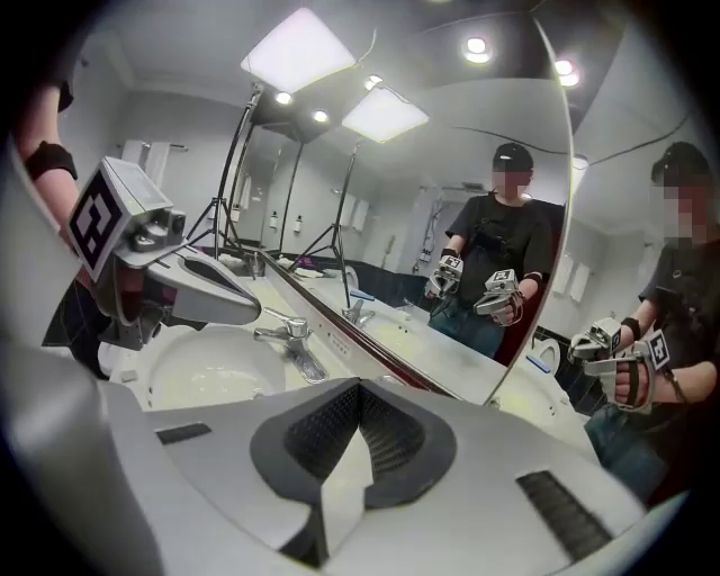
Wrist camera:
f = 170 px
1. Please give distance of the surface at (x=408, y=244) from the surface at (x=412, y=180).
About 3 ft.
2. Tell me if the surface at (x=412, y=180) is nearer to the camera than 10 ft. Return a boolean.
true
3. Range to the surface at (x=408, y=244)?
Its depth is about 7 ft.
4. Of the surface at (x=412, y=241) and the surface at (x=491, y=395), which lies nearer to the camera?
Pretty sure it's the surface at (x=491, y=395).
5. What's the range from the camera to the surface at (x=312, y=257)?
That's 6 ft.
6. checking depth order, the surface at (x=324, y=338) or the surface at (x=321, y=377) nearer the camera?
The surface at (x=321, y=377) is closer to the camera.
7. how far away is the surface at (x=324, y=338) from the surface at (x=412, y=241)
Straight line: 6 ft.
